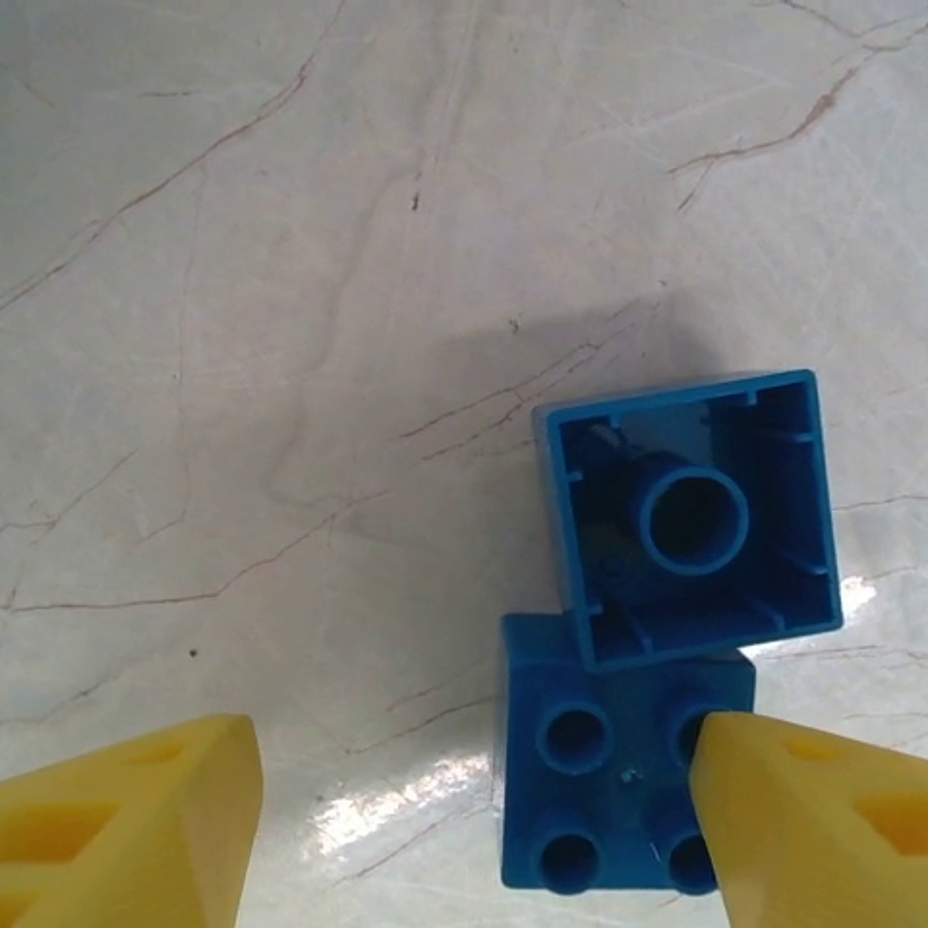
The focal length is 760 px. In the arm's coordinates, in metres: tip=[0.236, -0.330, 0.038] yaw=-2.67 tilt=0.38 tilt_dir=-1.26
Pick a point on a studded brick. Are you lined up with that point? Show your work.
Studded brick: at (611, 783)
Where the gripper would land: (470, 688)
Gap right in the image ≈ 0.017 m
Gap up in the image ≈ -0.006 m
Image right, in the arm's axes = (cos(yaw), sin(yaw)) = (cos(-2.67), sin(-2.67)) = (-0.891, -0.454)
Image up, in the arm's axes = (-sin(yaw), cos(yaw)) = (0.454, -0.891)
Move = gap right × image right + gap up × image up = 0.017 × (-0.891, -0.454) + (-0.006) × (0.454, -0.891) = (-0.018, -0.002) m
Goal = tip + move = (0.236, -0.330) + (-0.018, -0.002) = (0.218, -0.332) m
Length of the move = √((-0.018)² + (-0.002)²) = 0.018 m
Lined up (within 0.02 m)? 0.018 < 0.02, so yes
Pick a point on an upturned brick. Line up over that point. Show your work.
Upturned brick: at (691, 507)
Where the gripper would land: (470, 688)
Gap right in the image ≈ 0.028 m
Gap up in the image ≈ 0.030 m
Image right, in the arm's axes = (cos(yaw), sin(yaw)) = (cos(-2.67), sin(-2.67)) = (-0.891, -0.454)
Image up, in the arm's axes = (-sin(yaw), cos(yaw)) = (0.454, -0.891)
Move = gap right × image right + gap up × image up = 0.028 × (-0.891, -0.454) + 0.030 × (0.454, -0.891) = (-0.011, -0.039) m
Goal = tip + move = (0.236, -0.330) + (-0.011, -0.039) = (0.225, -0.369) m
Length of the move = √((-0.011)² + (-0.039)²) = 0.041 m
Already lined up (within 0.02 m)? 0.041 ≥ 0.02, so no
